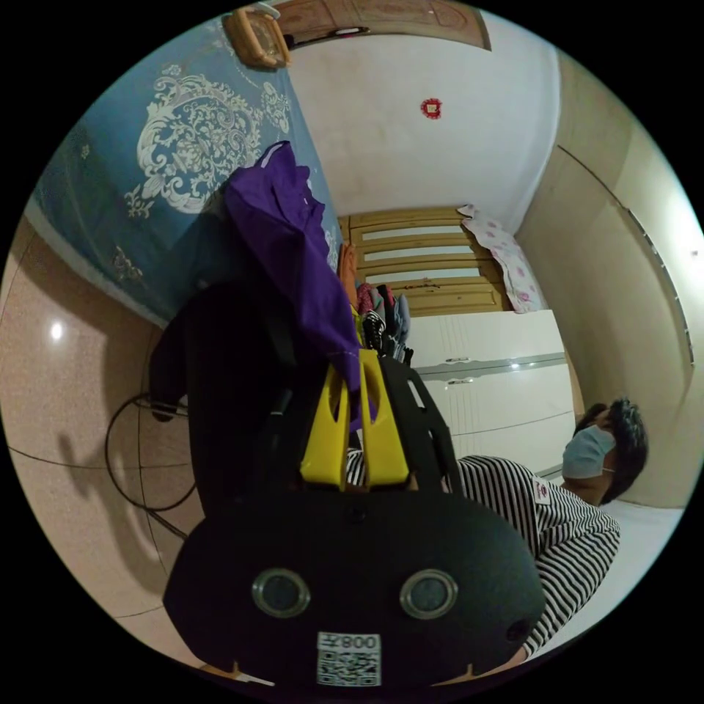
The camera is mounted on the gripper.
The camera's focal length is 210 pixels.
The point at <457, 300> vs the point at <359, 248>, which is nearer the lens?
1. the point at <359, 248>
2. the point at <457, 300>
2
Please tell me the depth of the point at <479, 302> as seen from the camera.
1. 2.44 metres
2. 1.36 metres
1
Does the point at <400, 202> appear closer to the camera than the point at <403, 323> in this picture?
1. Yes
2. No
2
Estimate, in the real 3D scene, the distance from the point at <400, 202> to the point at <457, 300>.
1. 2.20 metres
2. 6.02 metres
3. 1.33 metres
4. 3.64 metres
1
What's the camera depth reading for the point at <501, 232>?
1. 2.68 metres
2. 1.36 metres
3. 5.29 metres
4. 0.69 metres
1
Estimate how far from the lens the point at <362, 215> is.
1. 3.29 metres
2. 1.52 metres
1
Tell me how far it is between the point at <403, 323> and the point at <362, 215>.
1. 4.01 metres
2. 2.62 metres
2
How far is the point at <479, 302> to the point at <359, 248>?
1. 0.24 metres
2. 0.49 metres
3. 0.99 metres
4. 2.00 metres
4
